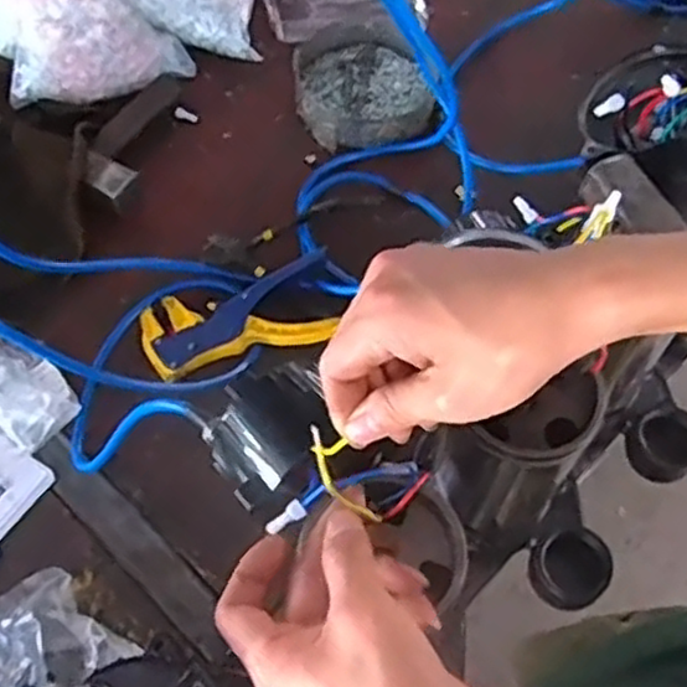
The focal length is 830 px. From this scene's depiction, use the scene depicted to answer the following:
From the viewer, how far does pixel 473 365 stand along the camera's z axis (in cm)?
33.8

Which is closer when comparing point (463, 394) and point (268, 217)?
point (463, 394)

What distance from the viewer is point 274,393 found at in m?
0.460

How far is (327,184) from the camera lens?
0.780 metres

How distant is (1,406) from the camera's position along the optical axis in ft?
2.103

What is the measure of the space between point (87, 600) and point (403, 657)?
348 millimetres

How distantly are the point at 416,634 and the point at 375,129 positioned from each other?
1.865 feet

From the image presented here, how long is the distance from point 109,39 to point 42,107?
93 mm

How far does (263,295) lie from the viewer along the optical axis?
2.321 feet

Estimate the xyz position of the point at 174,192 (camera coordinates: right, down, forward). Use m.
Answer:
(-0.163, -0.145, 0.817)

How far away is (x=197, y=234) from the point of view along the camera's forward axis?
0.812 meters

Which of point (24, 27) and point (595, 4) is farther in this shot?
point (595, 4)

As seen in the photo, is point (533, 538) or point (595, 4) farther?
point (595, 4)

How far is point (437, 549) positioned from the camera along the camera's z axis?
0.458 m

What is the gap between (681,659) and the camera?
44.2 cm

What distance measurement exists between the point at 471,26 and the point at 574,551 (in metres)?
0.613

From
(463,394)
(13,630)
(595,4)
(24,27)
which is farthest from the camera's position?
(595,4)

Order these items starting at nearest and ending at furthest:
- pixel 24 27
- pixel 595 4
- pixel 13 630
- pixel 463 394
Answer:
pixel 463 394
pixel 13 630
pixel 24 27
pixel 595 4

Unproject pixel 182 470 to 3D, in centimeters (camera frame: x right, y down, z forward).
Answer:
(-12.5, 10.0, 65.4)

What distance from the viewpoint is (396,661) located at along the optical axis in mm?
325

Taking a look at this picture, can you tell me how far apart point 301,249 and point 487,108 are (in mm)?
291

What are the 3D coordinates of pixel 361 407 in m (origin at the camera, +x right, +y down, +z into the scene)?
(0.009, 0.030, 0.380)

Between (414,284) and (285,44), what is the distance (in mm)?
622
